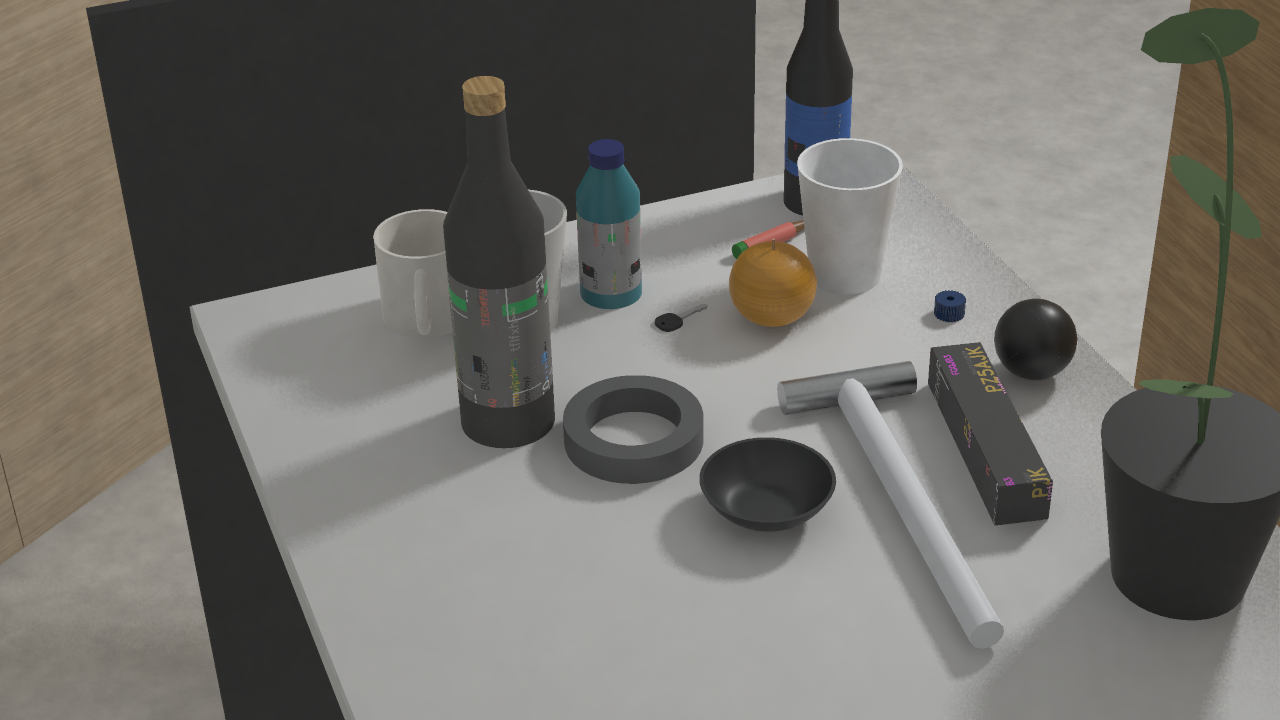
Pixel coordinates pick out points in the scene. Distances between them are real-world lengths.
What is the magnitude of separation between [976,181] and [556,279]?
7.158ft

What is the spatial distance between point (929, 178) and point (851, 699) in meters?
2.502

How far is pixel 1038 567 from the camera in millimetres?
1459

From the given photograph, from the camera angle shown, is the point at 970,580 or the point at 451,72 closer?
the point at 970,580

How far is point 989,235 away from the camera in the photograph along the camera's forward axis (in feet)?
11.766

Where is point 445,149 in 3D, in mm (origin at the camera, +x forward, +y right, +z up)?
(2175, -211, 228)

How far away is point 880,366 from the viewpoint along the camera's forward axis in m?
1.625

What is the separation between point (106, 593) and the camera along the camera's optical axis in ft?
9.347

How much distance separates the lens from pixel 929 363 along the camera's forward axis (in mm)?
1635

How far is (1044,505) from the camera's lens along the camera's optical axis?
4.901 ft

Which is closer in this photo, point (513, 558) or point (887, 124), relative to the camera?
point (513, 558)

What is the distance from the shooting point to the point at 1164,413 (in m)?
1.404

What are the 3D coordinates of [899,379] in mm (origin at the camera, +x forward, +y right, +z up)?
(1618, 209, -16)

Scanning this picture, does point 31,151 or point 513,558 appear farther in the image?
point 31,151

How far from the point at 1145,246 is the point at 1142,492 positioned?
2286 millimetres

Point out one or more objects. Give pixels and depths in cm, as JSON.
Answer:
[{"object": "cup", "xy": [848, 214], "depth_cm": 170.1}, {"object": "key", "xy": [675, 320], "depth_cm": 172.6}]

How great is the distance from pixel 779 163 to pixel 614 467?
7.663ft

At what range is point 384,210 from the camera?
218.7 centimetres
